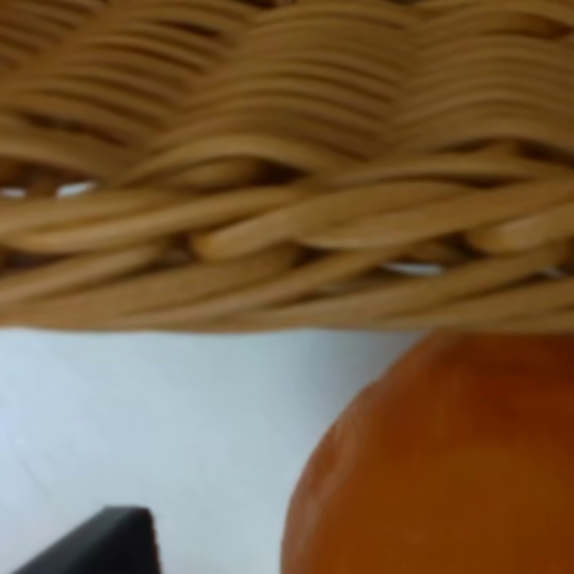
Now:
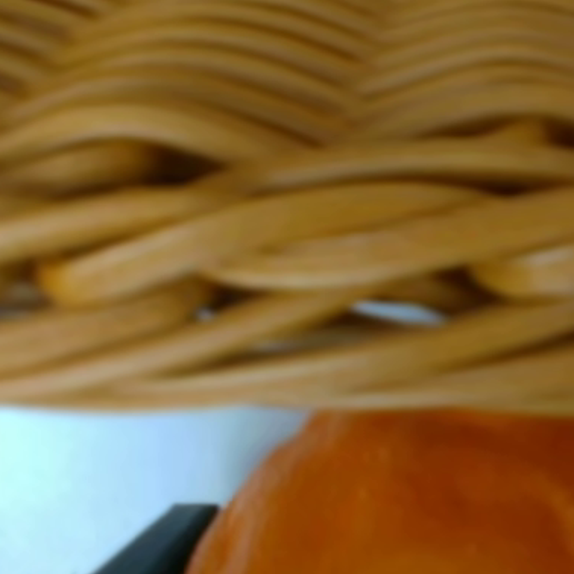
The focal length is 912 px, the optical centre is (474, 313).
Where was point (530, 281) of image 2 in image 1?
[501, 241]
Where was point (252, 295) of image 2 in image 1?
[327, 253]
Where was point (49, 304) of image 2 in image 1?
[198, 260]
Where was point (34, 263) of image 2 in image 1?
[188, 234]
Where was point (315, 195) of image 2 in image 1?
[364, 190]
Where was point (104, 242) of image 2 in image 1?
[232, 220]
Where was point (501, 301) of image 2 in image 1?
[483, 256]
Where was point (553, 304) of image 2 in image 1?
[515, 256]
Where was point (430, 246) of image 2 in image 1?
[437, 220]
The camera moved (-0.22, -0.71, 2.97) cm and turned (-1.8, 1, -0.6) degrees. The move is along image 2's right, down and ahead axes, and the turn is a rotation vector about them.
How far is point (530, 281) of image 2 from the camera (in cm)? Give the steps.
In image 1: (501, 241)
Lens distortion: small
With the camera's turn undone = (501, 241) rotated by (1.8, -1, 0.6) degrees = (486, 212)
Disparity in y = 212 - 281 = -69 px
Pixels from centre = 212 - 313 = -101 px
Depth = (focal length * move down - pixels from centre * move ahead) / disparity = (912 * (-0.71) - (-101) * 2.97) / (-69) = (-647.52 - (-299.97)) / (-69) = -347.55 / (-69) = 5.0 cm
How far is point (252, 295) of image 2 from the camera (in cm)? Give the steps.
In image 1: (327, 253)
Lens distortion: small
With the camera's turn undone = (327, 253) rotated by (1.8, -1, 0.6) degrees = (311, 222)
Disparity in y = 222 - 295 = -73 px
Pixels from centre = 222 - 313 = -91 px
Depth = (focal length * move down - pixels from centre * move ahead) / disparity = (912 * (-0.71) - (-91) * 2.97) / (-73) = (-647.52 - (-270.27)) / (-73) = -377.25 / (-73) = 5.2 cm
